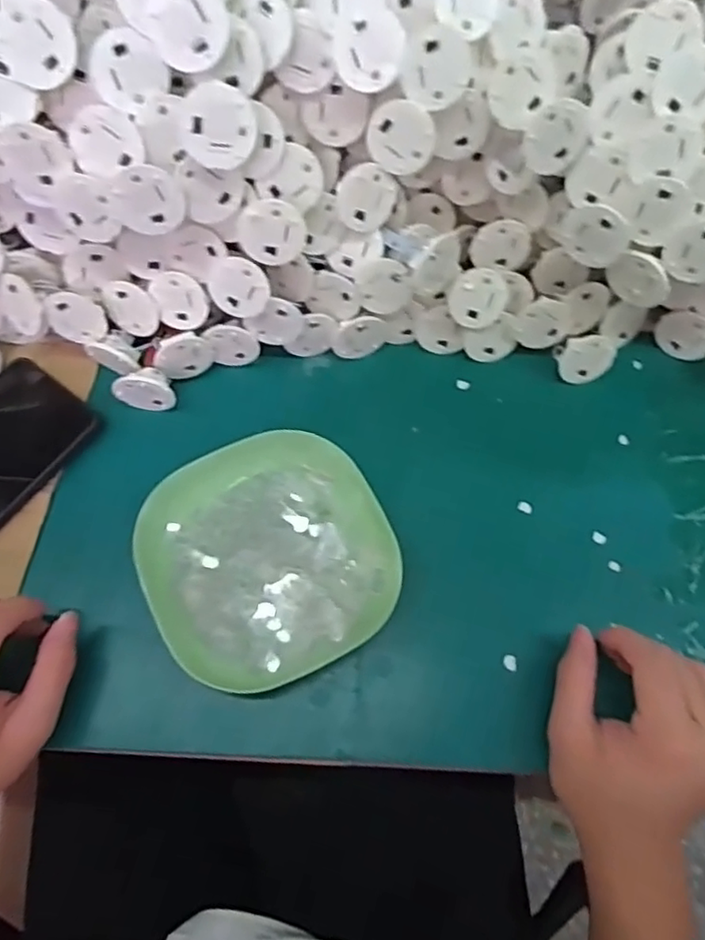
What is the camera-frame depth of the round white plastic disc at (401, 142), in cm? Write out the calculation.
Opposite edges: (400, 98), (400, 177)
Actual span across the line of sight: about 4.4 cm
Apparent span = 177 - 98 = 79 px
Focal length: about 640 px
Depth = focal length * actual span / apparent span = 640 * 4.4 / 79 = 35.6 cm
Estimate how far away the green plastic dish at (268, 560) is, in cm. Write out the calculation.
Opposite edges: (151, 616), (379, 501)
Actual span across the line of sight: about 15.5 cm
Apparent span = sqrt((379 - 151)^2 + (616 - 501)^2) = 255 px
Depth = focal length * actual span / apparent span = 640 * 15.5 / 255 = 38.9 cm
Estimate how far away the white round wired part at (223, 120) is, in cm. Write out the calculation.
Opposite edges: (218, 81), (218, 170)
Actual span across the line of sight: about 4.6 cm
Apparent span = 170 - 81 = 89 px
Depth = focal length * actual span / apparent span = 640 * 4.6 / 89 = 33.1 cm
